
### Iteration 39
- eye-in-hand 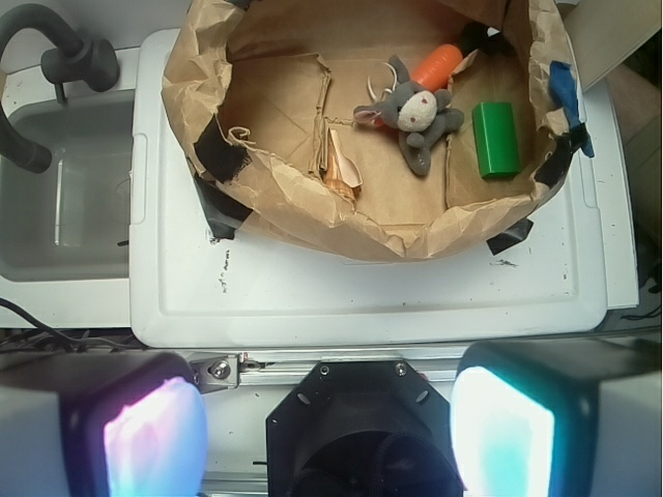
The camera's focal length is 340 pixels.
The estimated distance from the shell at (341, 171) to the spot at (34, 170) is 9.4 in.
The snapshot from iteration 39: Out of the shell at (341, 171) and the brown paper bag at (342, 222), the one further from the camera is the shell.

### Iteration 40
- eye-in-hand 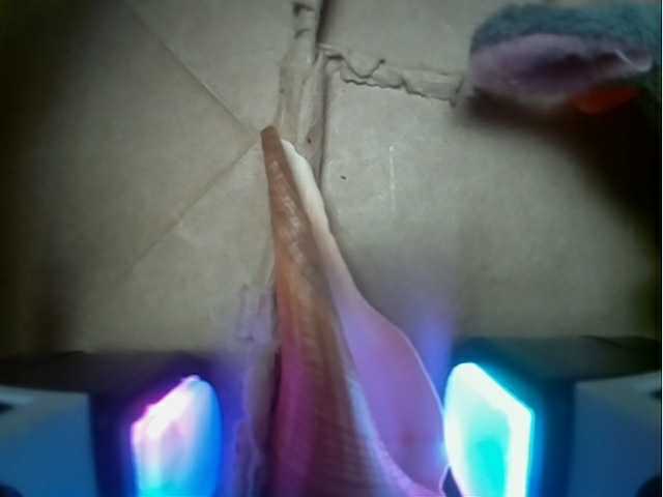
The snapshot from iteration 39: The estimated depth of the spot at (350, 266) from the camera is 11.1 in.

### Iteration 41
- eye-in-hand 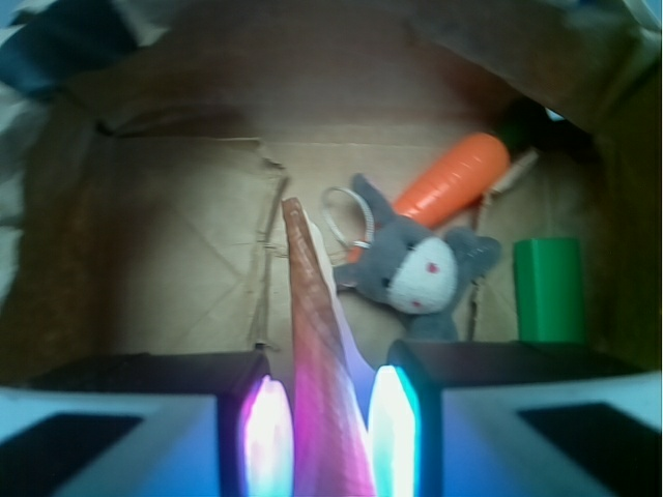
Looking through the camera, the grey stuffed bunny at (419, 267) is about 5.2 in away.
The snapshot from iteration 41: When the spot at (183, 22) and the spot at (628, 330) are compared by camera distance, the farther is the spot at (628, 330).
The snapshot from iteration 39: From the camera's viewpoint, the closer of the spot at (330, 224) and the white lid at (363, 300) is the spot at (330, 224).
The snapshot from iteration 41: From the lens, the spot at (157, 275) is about 6.7 in away.
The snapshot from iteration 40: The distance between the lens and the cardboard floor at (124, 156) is 2.7 in.
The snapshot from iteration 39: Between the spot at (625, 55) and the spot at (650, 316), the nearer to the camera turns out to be the spot at (625, 55).
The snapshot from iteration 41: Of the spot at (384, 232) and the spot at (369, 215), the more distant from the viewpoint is the spot at (369, 215).
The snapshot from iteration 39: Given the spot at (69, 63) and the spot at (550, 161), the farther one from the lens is the spot at (69, 63).
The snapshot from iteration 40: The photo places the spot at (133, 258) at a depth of 2.7 in.
